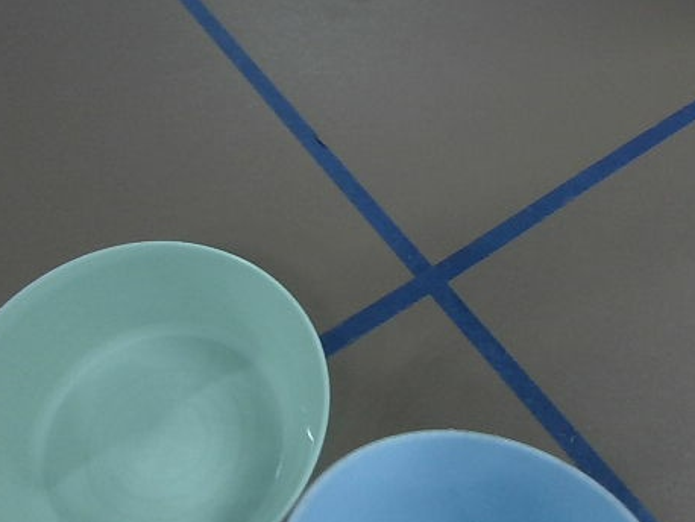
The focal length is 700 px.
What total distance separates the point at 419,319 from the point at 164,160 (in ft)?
0.481

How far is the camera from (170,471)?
0.262 m

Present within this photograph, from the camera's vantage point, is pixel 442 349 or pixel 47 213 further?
pixel 47 213

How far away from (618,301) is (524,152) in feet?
0.302

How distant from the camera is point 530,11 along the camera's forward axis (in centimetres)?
41.3

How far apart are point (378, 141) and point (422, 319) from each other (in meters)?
0.102

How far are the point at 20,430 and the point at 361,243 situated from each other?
0.154 m

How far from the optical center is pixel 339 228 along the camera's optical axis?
1.067 feet

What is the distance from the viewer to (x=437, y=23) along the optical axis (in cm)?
40.5

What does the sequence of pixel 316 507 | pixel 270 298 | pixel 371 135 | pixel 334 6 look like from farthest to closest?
1. pixel 334 6
2. pixel 371 135
3. pixel 270 298
4. pixel 316 507

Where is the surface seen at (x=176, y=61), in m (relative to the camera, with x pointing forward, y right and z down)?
(0.380, -0.091, -0.107)

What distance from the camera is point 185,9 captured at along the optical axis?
1.320 feet

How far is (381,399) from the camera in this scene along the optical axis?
282 millimetres

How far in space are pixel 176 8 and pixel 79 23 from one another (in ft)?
0.173

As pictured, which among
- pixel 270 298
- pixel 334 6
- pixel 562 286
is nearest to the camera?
pixel 270 298

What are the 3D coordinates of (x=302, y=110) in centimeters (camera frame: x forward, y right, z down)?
(36.5, -2.3, -7.9)

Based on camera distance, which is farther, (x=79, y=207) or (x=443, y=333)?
(x=79, y=207)

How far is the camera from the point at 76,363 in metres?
0.279

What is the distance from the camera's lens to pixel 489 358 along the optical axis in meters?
0.293

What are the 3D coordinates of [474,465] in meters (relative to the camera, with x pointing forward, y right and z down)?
(0.168, 0.030, 0.049)

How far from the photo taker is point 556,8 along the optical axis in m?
0.416

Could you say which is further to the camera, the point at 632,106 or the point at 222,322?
the point at 632,106

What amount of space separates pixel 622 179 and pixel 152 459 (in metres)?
0.253
